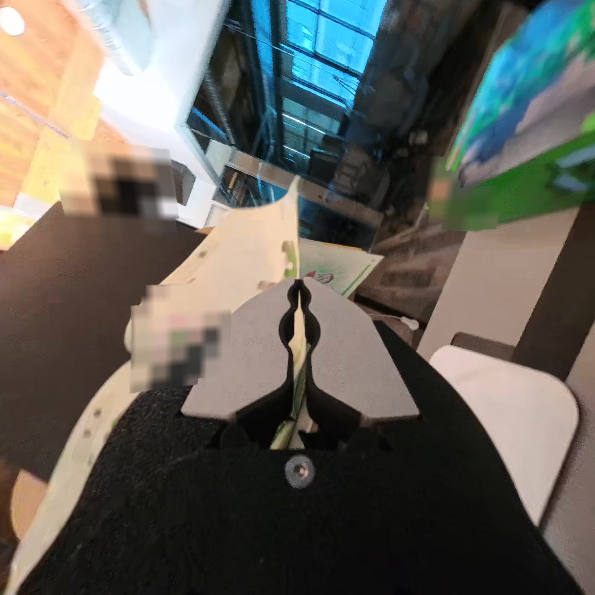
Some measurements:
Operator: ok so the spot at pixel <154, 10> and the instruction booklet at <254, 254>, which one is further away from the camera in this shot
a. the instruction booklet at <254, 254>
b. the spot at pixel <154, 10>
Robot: b
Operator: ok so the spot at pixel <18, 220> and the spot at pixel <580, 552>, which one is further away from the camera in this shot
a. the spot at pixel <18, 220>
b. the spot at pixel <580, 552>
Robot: a
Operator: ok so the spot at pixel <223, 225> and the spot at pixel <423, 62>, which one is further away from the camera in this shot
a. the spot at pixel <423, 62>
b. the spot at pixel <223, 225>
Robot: a
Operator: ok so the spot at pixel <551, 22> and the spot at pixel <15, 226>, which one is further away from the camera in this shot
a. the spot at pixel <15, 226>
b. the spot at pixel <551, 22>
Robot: a
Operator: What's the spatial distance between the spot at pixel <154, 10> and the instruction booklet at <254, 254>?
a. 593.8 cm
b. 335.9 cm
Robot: b
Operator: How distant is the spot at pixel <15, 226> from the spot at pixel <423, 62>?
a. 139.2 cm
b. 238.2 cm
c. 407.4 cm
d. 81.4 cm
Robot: c
